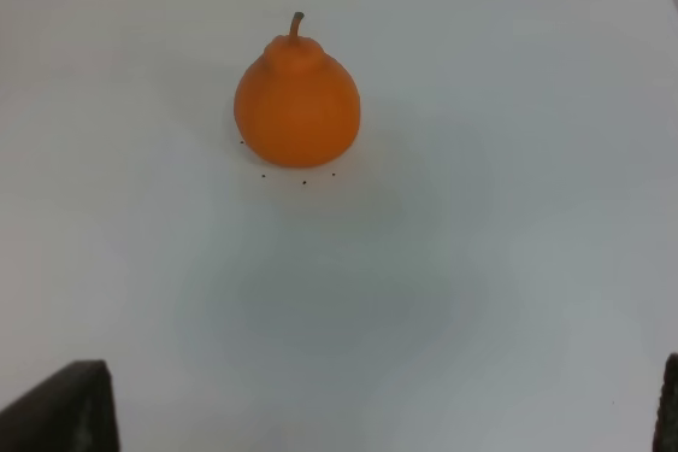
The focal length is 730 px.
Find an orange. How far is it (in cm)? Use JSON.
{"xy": [298, 97], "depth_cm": 44.4}
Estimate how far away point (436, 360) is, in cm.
39.5
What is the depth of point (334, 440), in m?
0.364
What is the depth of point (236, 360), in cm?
39.2
